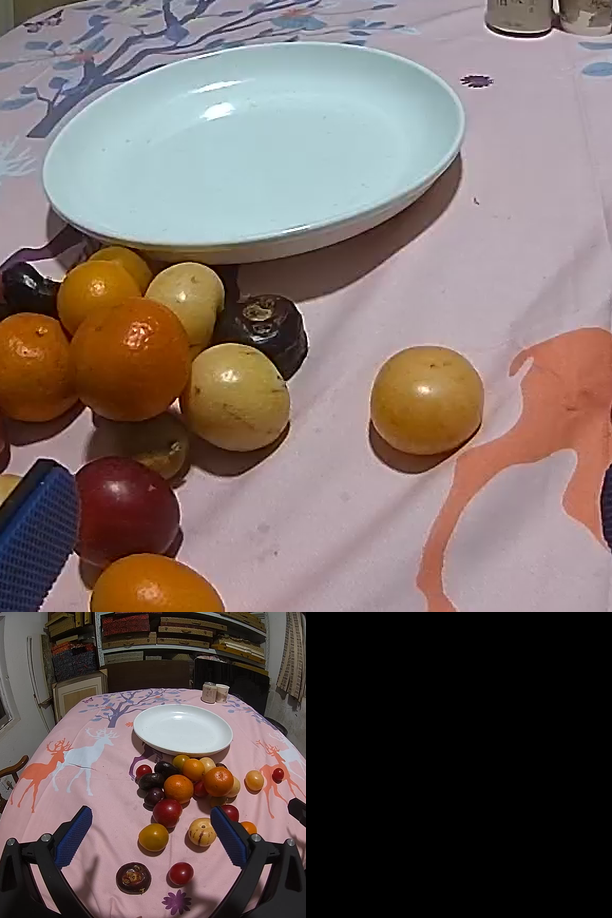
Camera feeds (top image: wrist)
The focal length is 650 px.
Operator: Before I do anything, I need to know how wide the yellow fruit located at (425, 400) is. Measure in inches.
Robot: around 1.6 inches
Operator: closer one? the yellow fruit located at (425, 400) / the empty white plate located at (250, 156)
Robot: the yellow fruit
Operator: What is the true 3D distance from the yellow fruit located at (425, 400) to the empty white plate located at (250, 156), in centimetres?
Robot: around 23.1 centimetres
